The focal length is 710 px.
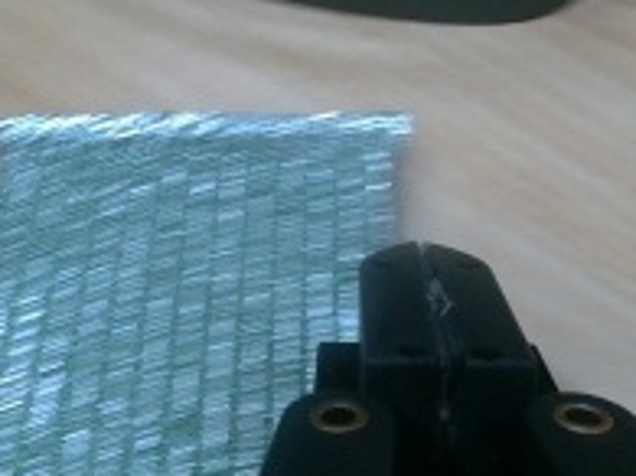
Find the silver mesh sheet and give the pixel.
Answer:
(161, 321)

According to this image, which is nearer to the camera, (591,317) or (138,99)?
(591,317)

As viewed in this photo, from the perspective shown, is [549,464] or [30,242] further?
[30,242]

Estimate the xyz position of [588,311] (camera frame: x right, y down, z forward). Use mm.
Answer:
(59, 16, 151)

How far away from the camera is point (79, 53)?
18.9cm

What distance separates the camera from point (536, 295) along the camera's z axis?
0.502ft

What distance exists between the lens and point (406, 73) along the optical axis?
0.604 feet

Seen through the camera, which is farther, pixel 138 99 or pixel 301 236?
pixel 138 99

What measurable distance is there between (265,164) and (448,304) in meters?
0.089

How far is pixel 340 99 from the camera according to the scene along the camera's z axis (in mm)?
180

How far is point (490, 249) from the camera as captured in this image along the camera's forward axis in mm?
159

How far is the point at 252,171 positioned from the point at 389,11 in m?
0.060

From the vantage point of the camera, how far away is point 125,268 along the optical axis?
15.8cm

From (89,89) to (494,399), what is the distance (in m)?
0.142

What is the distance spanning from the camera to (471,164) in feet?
0.558

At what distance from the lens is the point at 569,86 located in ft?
0.595

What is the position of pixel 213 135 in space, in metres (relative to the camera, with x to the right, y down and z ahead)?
(-0.025, -0.025, 0.175)

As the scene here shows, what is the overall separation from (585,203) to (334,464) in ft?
0.393
